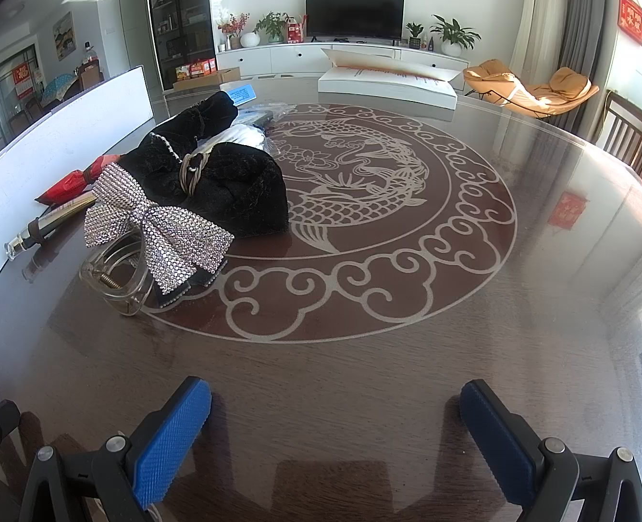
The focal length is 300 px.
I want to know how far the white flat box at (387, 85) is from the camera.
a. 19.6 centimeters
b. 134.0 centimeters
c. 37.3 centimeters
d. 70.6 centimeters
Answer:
c
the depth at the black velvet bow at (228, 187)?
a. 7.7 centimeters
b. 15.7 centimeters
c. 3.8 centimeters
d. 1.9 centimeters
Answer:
b
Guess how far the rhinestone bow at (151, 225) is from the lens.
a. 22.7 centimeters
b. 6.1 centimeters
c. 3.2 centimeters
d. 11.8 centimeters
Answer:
d
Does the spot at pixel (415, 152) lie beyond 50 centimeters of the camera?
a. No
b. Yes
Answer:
a
